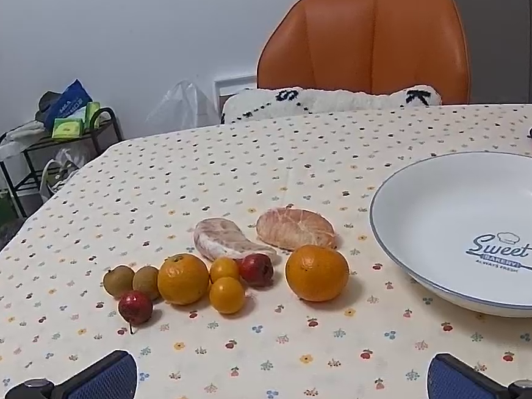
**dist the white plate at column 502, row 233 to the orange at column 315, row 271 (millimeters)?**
Just about 161 mm.

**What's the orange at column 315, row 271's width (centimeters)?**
Just about 4.2 cm.

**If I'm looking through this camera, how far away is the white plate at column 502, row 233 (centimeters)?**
The white plate at column 502, row 233 sits about 33.5 cm away.

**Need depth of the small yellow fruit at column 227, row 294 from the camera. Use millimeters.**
It's 311 mm away.

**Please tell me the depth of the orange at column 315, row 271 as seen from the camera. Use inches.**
The orange at column 315, row 271 sits about 11.7 in away.

